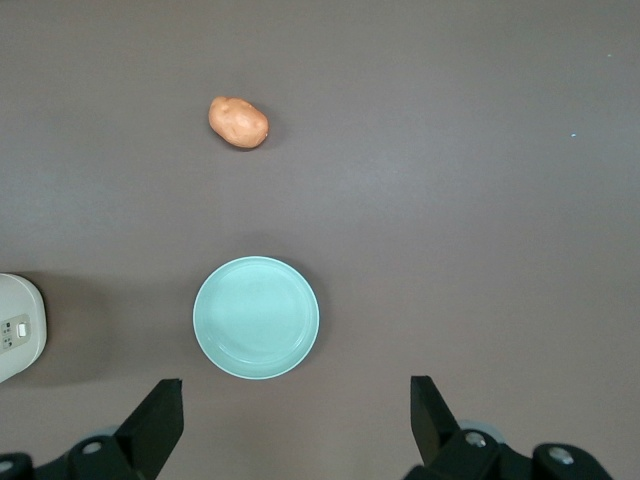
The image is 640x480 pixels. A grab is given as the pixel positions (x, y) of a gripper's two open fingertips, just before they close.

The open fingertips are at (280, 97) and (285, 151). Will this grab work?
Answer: No

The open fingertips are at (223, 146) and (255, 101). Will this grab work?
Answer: Yes

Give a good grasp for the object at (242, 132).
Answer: [[222, 145], [255, 101]]

